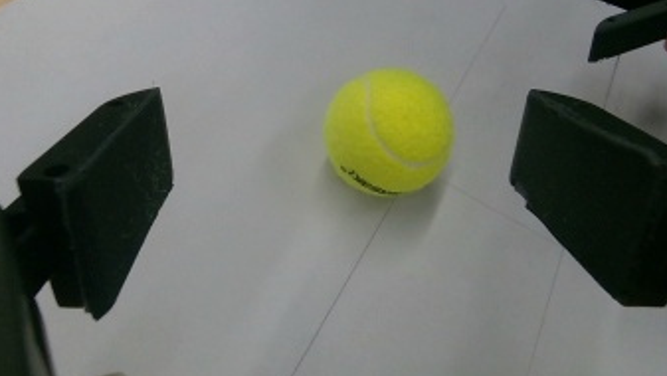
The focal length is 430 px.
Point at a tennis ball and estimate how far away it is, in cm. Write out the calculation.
Position in the image: (388, 125)
Endpoints: (323, 132), (454, 132)
Apparent size = 454 − 323 = 131 px
Physical size ≈ 6.4 cm
Distance from the camera = focal length × physical size / apparent size = 430 × 6.4 / 131 = 21.0 cm
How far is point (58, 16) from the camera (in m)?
0.30
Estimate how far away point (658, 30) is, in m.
0.23
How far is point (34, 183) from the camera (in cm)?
6.6
